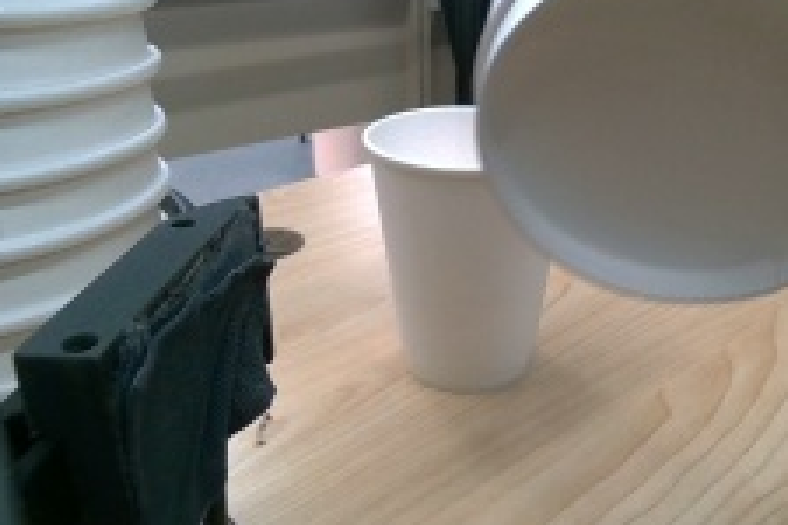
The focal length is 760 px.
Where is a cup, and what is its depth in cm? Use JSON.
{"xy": [471, 271], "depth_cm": 30.6}
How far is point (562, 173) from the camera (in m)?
0.111
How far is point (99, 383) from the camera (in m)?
0.065
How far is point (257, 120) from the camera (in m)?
1.779
